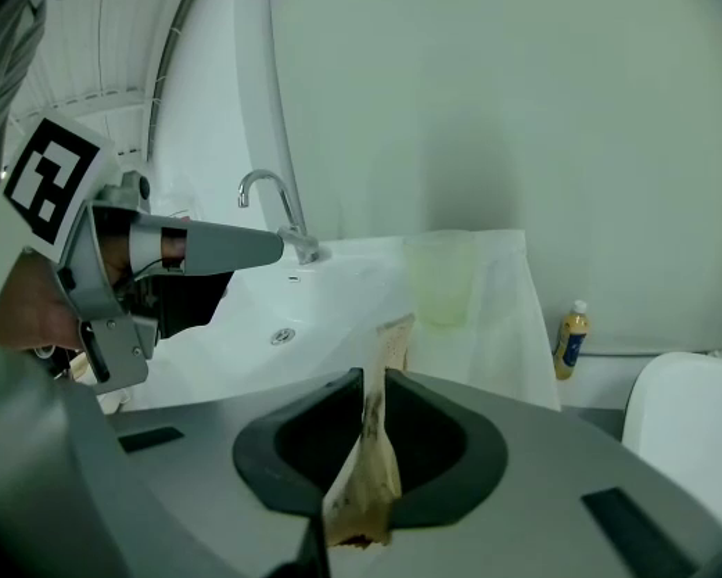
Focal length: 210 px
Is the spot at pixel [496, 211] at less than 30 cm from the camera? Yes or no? No.
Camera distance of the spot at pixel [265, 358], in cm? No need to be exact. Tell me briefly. About 48 cm.
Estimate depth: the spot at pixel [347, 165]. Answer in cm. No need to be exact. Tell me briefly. Close to 59 cm.
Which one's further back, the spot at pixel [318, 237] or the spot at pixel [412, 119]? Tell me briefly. The spot at pixel [318, 237] sits farther back.
